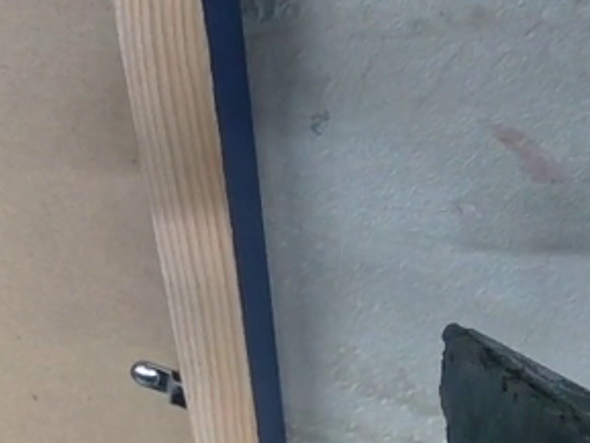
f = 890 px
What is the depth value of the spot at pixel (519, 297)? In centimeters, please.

approximately 17.5 cm

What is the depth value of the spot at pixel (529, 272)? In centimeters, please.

approximately 17.1 cm

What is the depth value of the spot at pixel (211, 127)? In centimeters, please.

approximately 14.6 cm

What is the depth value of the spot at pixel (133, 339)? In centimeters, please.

approximately 20.4 cm

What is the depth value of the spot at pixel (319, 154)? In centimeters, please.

approximately 16.6 cm

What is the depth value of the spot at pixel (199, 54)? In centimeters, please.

approximately 14.0 cm

